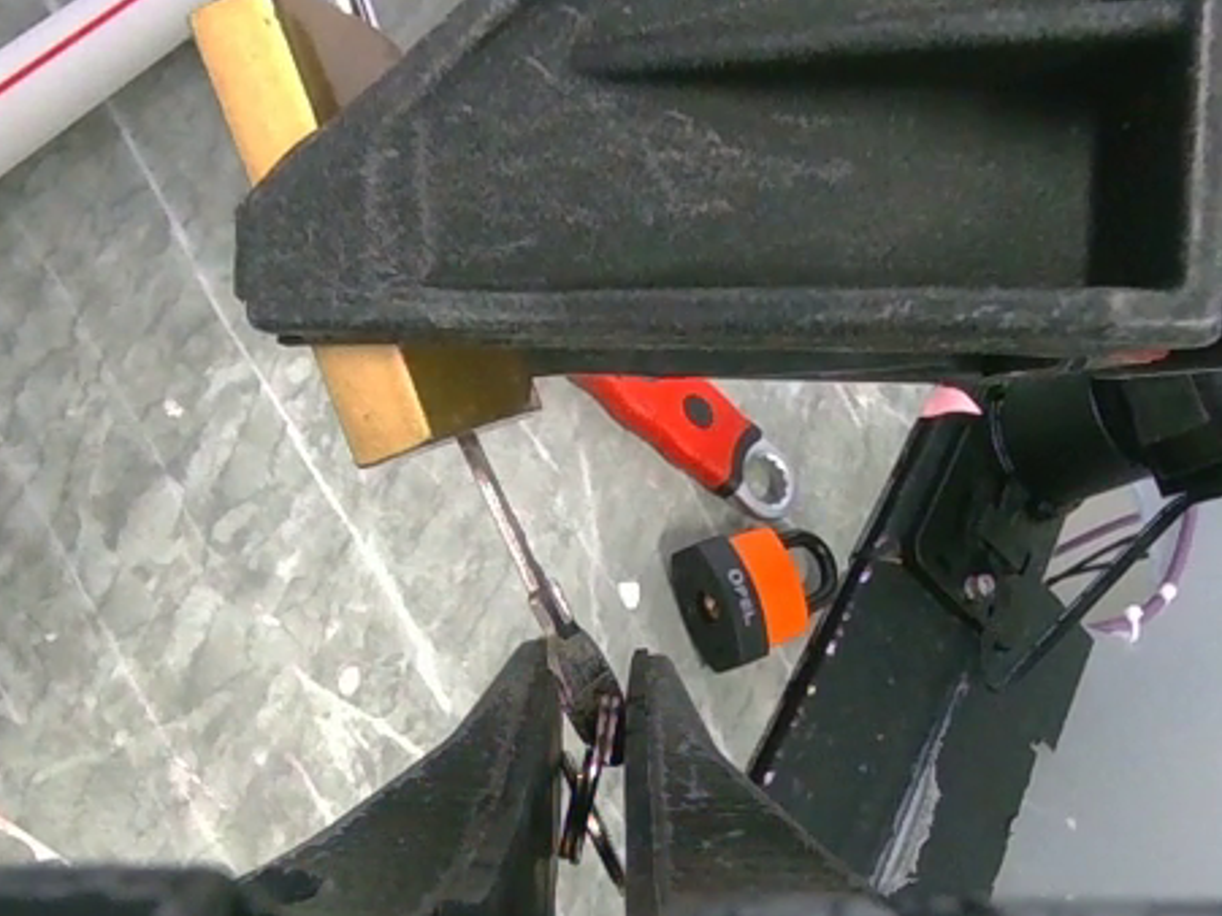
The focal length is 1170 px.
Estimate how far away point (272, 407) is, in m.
0.358
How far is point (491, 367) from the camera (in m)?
0.125
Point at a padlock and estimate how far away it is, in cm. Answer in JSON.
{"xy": [743, 594], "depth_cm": 40.8}
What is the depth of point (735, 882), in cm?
7.6
